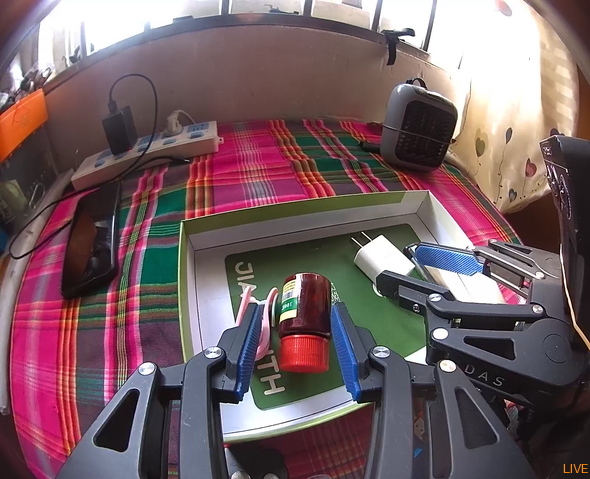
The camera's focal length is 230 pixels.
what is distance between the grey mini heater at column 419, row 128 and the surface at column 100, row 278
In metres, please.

~0.414 m

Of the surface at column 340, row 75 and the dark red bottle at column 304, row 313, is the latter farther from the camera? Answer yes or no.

no

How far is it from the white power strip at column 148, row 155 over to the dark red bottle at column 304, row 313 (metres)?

~0.301 m

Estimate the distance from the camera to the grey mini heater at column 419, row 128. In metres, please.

~0.254 m

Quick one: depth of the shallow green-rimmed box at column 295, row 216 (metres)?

~0.184 m

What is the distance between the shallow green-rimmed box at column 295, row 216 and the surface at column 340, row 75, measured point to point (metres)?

~0.353 m

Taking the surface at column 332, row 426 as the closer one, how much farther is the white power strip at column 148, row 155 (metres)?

~0.142 m

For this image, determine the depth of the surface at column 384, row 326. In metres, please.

~0.152 m

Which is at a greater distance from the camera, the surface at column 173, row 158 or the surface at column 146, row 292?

the surface at column 173, row 158

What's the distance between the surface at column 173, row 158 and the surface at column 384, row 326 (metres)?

~0.320 m

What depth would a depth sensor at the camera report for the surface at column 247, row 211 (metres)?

~0.168 m

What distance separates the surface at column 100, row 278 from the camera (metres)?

~0.144 m

